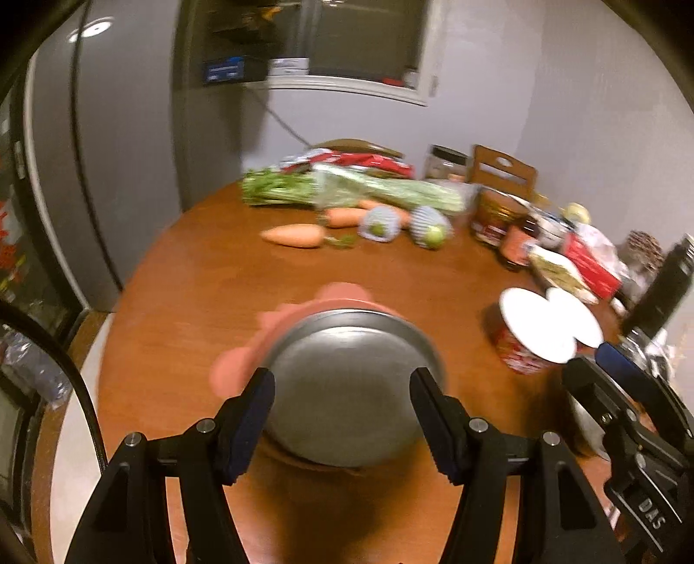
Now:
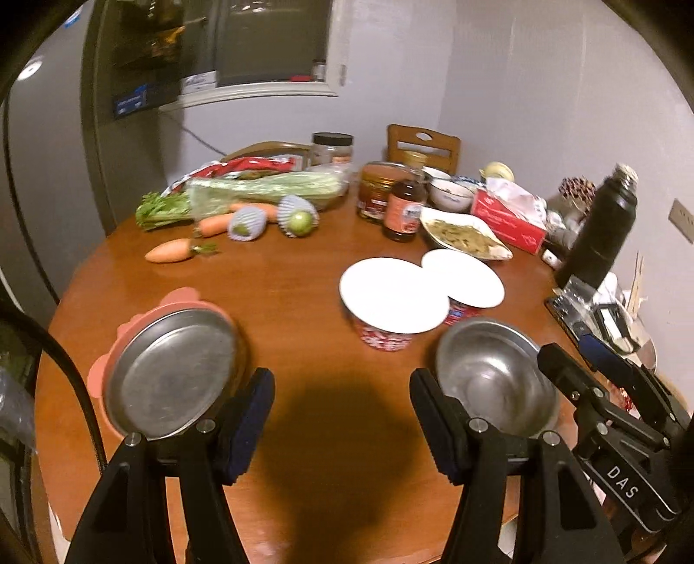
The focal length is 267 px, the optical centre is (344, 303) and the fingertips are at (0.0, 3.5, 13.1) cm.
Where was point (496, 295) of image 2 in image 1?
[597, 338]
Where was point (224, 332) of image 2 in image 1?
[411, 343]
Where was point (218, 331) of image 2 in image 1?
[403, 340]
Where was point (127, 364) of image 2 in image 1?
[277, 360]
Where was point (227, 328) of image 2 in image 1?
[417, 339]
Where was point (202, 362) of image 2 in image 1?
[380, 370]
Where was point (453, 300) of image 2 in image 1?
[576, 339]
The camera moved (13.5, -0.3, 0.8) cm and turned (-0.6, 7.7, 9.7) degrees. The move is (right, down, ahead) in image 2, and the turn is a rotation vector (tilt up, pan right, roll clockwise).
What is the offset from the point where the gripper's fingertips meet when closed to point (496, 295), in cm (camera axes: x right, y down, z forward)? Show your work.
Same point in image 1: (597, 338)
Lens distortion: too large to triangulate
Depth ≈ 28.0 cm
Right of the camera ≈ 18.1 cm
Down from the camera ≈ -0.9 cm
From the fingertips = (right, down, depth) − fingertips = (18.1, -0.9, 28.0) − (0.0, 3.5, 13.1) = (18.1, -4.4, 14.9) cm
Is that point where the fingertips would close? no
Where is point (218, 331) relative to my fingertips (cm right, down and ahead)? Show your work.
Same point in image 1: (403, 340)
Lens distortion: too large to triangulate
Depth ≈ 22.2 cm
Right of the camera ≈ -11.4 cm
Down from the camera ≈ 2.5 cm
From the fingertips = (right, down, depth) − fingertips = (-11.4, 2.5, 22.2) − (0.0, 3.5, 13.1) = (-11.4, -1.0, 9.1) cm
Is that point where the fingertips would close? no
